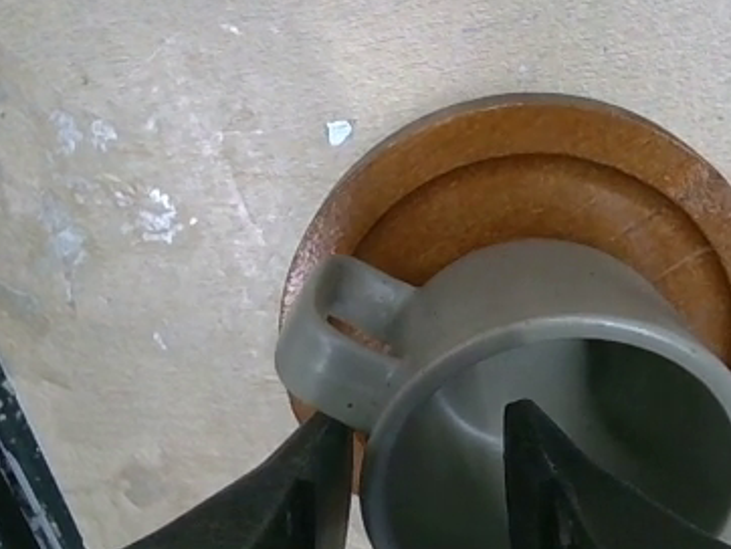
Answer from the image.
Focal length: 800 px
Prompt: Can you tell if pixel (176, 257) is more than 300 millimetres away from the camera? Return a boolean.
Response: false

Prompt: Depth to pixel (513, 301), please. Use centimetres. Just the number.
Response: 12.6

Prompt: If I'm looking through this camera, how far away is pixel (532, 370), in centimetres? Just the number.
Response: 17.5

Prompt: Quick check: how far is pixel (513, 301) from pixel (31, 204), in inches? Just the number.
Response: 4.6

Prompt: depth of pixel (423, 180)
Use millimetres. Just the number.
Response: 161

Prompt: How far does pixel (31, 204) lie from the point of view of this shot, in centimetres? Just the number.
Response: 18.6

